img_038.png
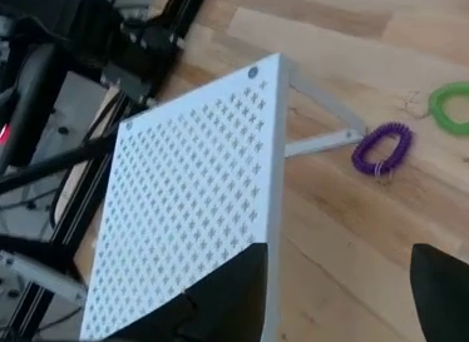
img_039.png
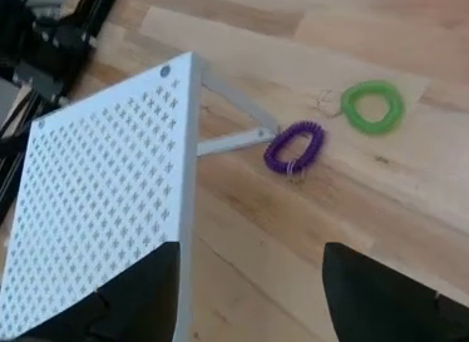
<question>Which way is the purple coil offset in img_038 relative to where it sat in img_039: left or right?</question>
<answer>right</answer>
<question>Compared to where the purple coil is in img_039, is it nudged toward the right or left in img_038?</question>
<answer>right</answer>
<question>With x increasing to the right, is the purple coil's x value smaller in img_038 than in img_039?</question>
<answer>no</answer>
